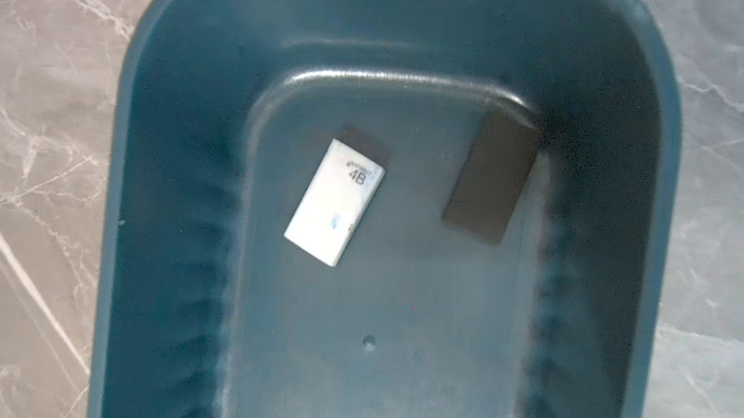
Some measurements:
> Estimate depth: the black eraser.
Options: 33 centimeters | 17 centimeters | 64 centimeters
17 centimeters
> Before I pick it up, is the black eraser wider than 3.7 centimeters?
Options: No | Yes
No
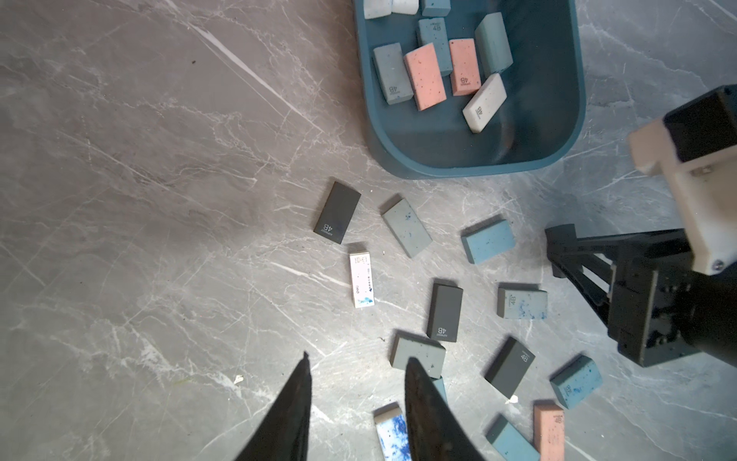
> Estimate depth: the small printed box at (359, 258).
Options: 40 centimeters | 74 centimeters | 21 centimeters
21 centimeters
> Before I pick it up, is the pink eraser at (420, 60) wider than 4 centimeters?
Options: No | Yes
No
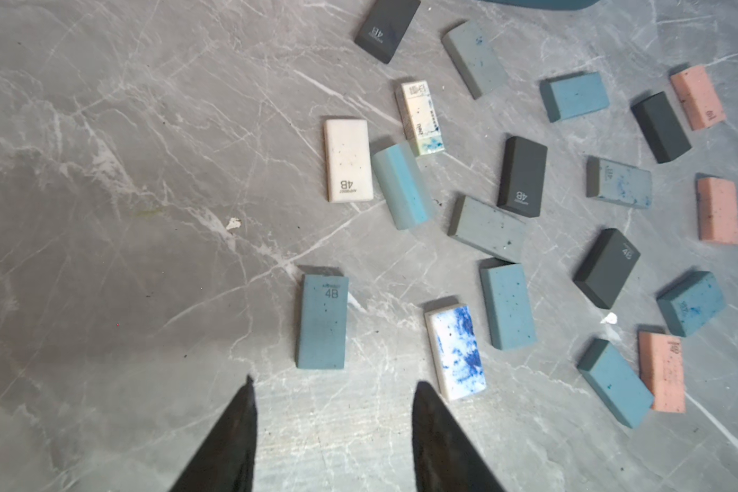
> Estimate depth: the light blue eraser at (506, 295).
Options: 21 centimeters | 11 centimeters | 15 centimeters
21 centimeters
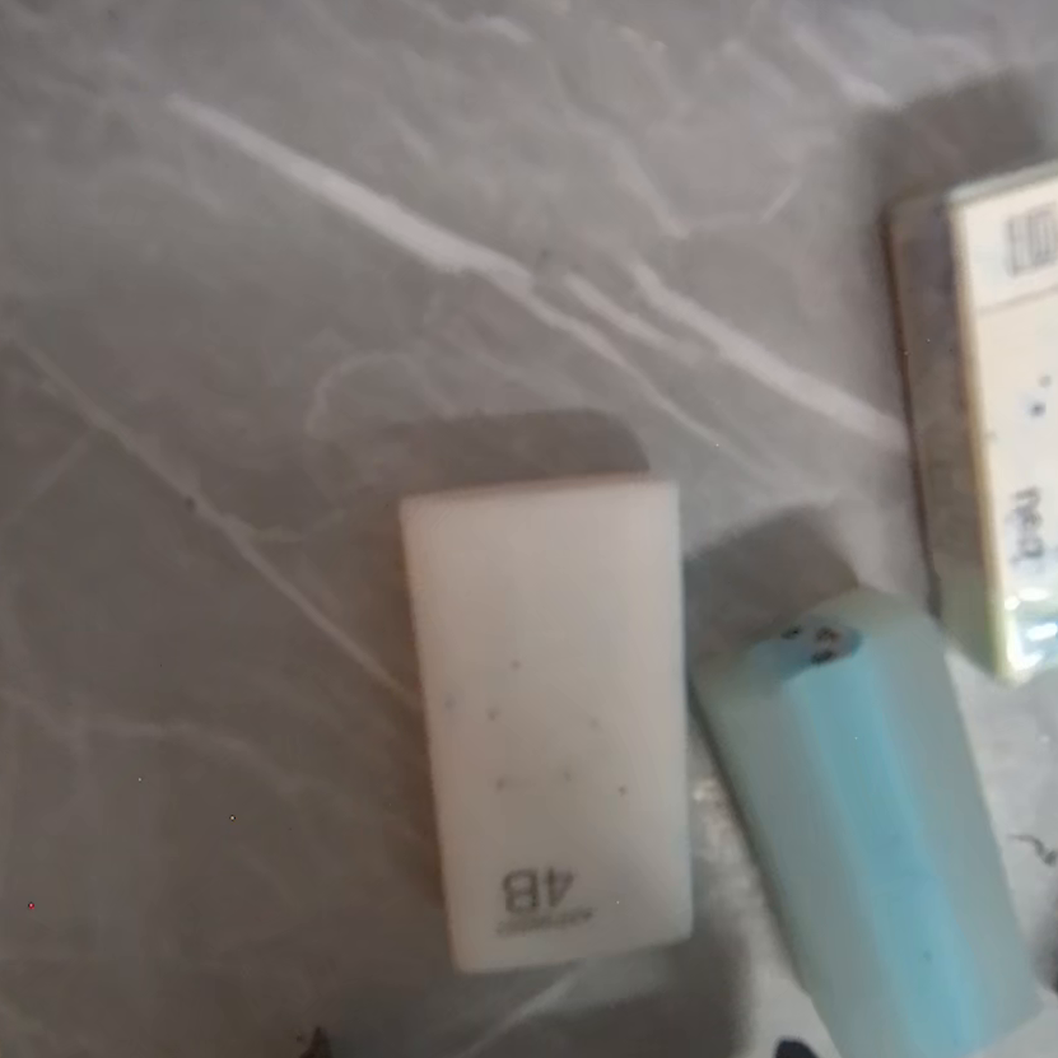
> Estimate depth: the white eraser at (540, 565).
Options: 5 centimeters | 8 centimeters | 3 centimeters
8 centimeters
